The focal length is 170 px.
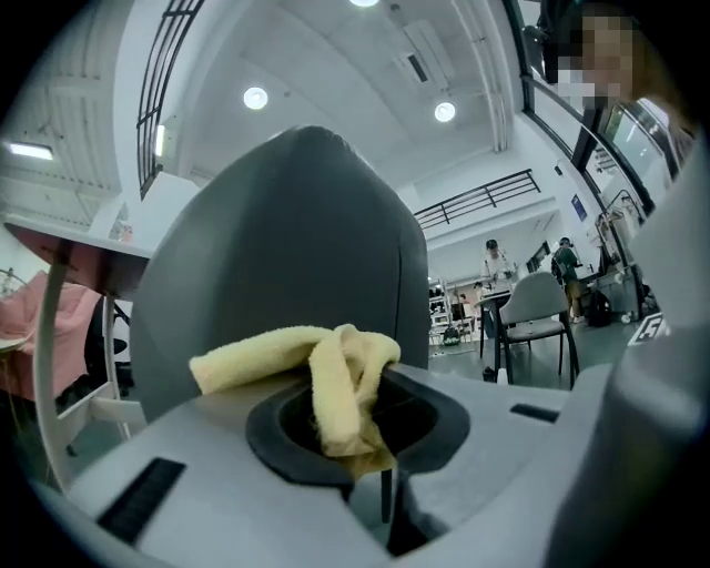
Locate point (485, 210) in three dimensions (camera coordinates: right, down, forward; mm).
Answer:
(3433, -1903, 3546)

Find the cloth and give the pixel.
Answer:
(332,377)

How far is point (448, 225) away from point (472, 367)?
3.492 m

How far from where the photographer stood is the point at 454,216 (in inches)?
161.83

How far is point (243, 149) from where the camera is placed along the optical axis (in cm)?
386.1

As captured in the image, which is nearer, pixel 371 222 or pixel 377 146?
pixel 371 222

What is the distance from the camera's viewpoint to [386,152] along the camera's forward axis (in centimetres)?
471.0

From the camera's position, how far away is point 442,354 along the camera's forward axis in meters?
2.664

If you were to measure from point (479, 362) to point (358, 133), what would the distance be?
20.326 feet

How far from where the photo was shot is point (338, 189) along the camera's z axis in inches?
5.90

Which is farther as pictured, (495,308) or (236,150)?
(236,150)

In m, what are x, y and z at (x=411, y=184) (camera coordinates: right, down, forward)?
(2.006, -3.475, 5.290)

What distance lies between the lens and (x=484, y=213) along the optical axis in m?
3.270

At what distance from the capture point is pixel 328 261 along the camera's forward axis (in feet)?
0.459

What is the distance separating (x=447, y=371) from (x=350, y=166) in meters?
2.289

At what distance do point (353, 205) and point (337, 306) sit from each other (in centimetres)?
10.2

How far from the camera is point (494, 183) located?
332.9 centimetres

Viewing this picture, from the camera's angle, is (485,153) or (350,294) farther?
(485,153)
